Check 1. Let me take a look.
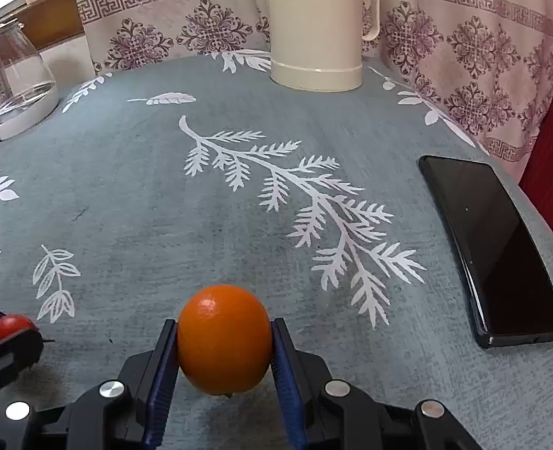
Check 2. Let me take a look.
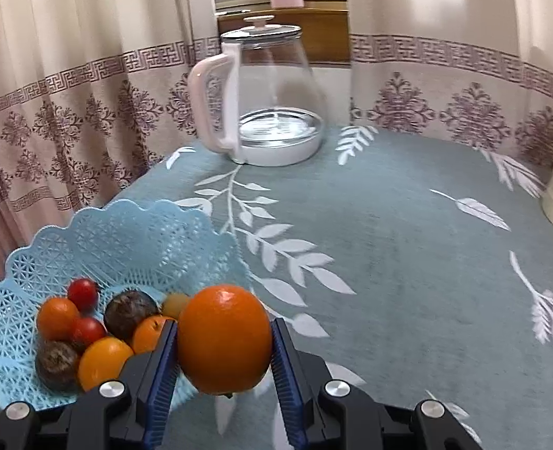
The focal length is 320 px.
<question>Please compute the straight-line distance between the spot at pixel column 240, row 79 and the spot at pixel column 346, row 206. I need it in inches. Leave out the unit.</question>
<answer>8.2</answer>
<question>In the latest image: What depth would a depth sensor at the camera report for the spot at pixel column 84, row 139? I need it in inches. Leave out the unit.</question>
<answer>27.8</answer>
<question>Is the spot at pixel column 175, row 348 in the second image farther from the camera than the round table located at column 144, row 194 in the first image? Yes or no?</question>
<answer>no</answer>
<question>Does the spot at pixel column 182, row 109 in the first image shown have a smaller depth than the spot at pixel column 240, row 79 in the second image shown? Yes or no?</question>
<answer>yes</answer>
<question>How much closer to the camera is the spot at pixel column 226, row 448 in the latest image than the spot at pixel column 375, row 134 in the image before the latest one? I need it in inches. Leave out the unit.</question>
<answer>5.0</answer>
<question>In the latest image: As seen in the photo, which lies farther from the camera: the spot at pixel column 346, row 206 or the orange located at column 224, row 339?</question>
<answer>spot at pixel column 346, row 206</answer>
